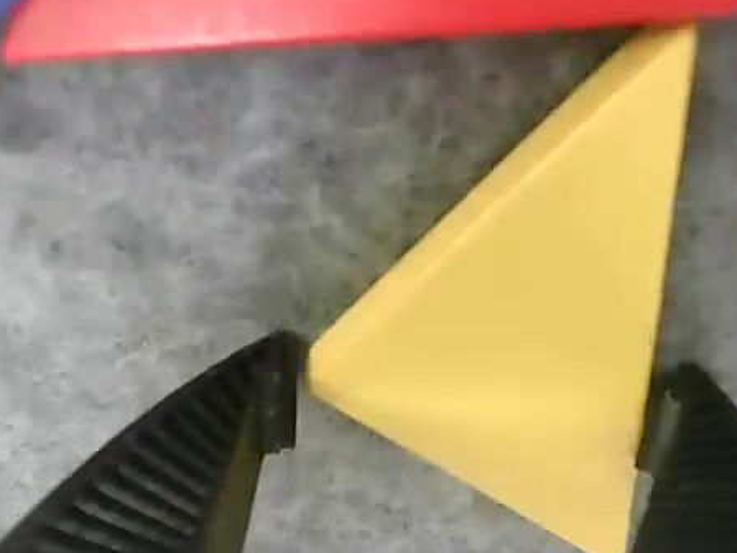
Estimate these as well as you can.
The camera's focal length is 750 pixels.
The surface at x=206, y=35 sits 7.9 cm from the camera.
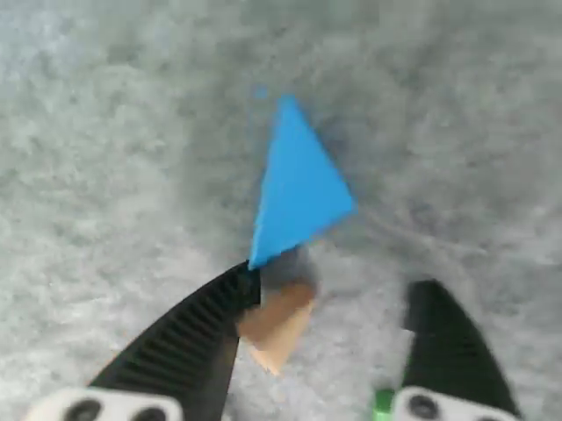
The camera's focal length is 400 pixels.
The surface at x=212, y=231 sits 11.5 cm from the camera.
